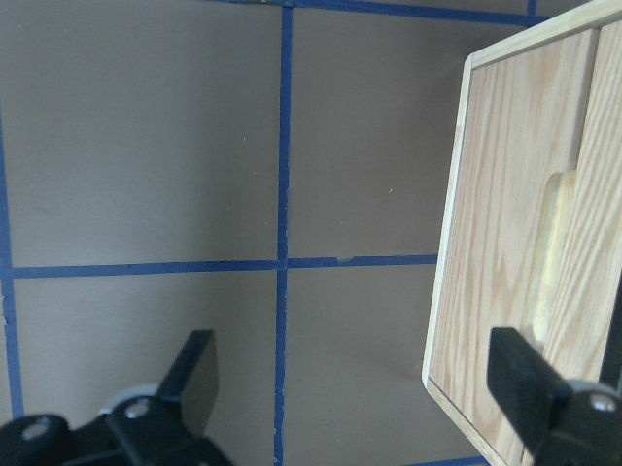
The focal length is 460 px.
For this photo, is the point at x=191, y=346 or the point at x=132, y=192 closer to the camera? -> The point at x=191, y=346.
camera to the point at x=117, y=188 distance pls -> 392mm.
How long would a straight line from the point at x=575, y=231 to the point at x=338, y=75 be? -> 235mm.
